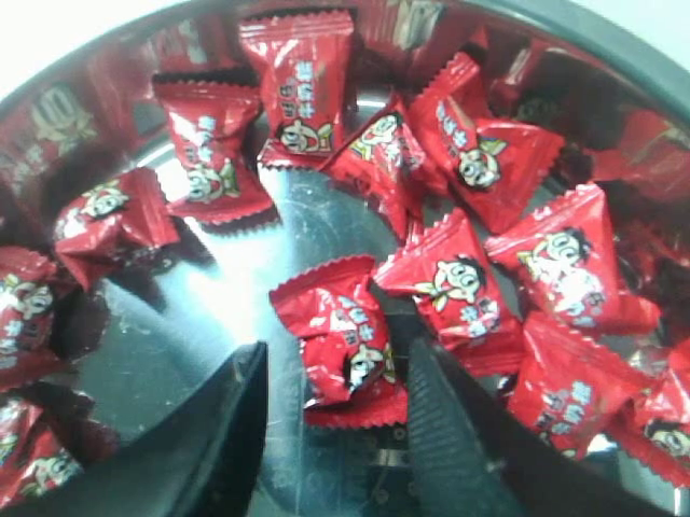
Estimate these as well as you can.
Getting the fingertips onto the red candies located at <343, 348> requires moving 0.001 meters right, 0.001 meters up and 0.010 meters forward.
